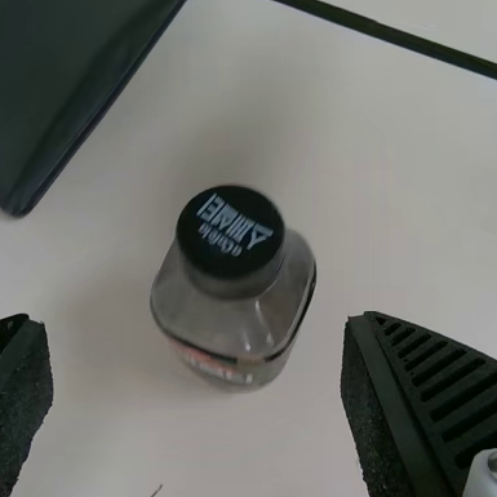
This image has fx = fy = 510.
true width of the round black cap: 0.036 m
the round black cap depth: 0.173 m
